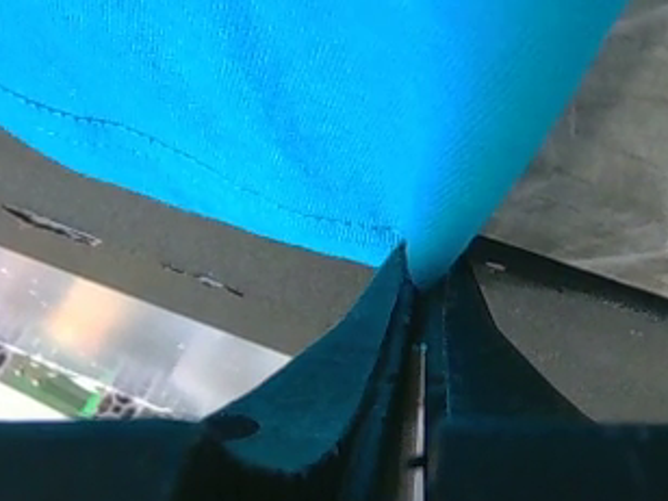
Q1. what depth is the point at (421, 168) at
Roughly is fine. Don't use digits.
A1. one hundred ten millimetres

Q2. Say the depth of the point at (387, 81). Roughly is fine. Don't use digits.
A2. ninety-nine millimetres

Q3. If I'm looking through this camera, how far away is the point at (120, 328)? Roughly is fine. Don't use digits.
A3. three hundred fifty-seven millimetres

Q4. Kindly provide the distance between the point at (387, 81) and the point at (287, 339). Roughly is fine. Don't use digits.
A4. one hundred fifty millimetres

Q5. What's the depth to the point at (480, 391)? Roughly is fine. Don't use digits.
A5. eighty-five millimetres

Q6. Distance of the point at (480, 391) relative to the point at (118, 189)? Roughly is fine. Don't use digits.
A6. one hundred twenty-four millimetres

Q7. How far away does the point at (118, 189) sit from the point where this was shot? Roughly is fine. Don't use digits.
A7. one hundred ninety millimetres

